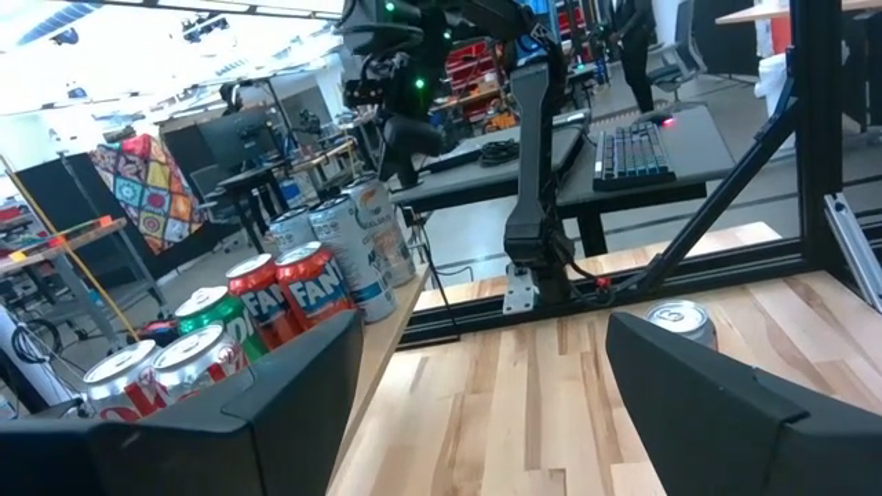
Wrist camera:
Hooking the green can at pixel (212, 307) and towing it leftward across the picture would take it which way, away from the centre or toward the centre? Away from the centre.
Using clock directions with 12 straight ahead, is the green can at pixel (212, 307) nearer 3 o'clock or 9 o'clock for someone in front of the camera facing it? 3 o'clock.
